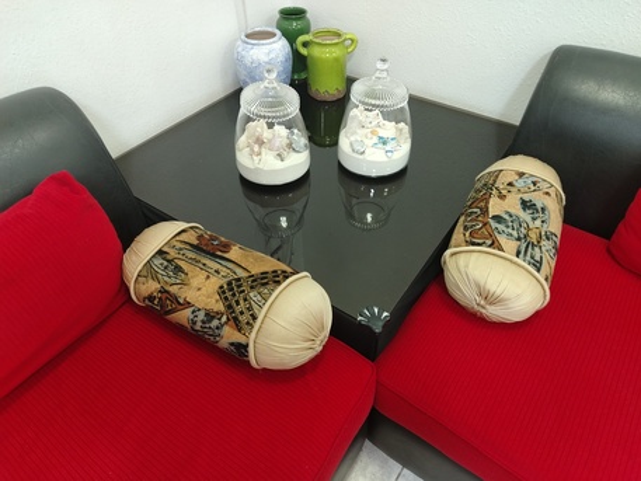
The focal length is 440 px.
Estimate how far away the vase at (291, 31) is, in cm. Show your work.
Edge pixels: (285, 7), (305, 78)
Real size ≈ 26.3 cm
Apparent size = √((305 - 285)² + (78 - 7)²) = 74 px
Depth = focal length × real size / apparent size = 440 × 26.3 / 74 = 156.4 cm
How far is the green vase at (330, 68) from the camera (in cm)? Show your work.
Edge pixels: (326, 28), (326, 101)
Real size ≈ 24.1 cm
Apparent size = 101 - 28 = 73 px
Depth = focal length × real size / apparent size = 440 × 24.1 / 73 = 145.3 cm
